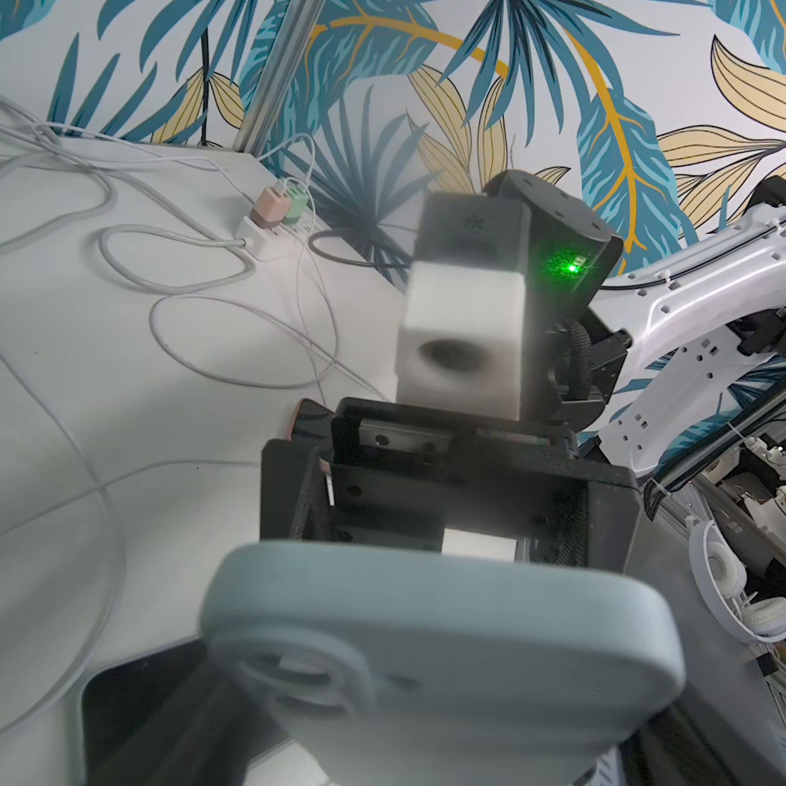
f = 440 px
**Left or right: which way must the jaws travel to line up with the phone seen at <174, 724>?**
left

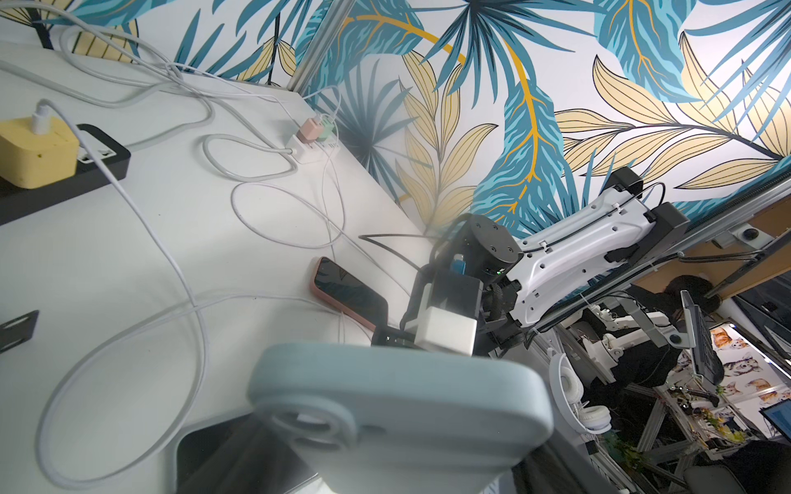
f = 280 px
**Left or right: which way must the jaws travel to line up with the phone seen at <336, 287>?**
left

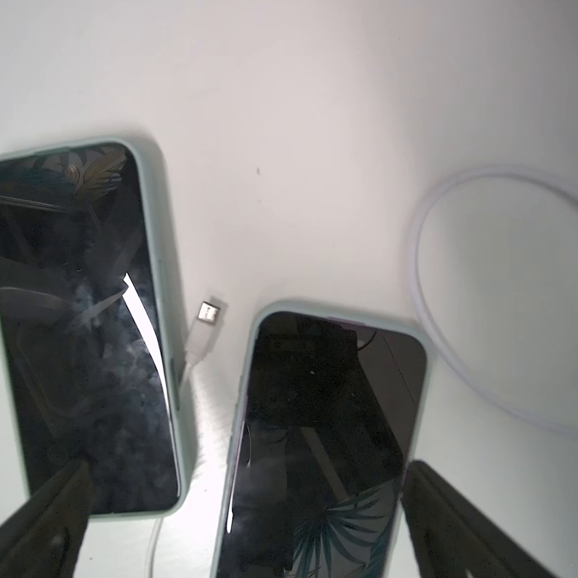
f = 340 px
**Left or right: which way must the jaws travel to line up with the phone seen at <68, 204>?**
left

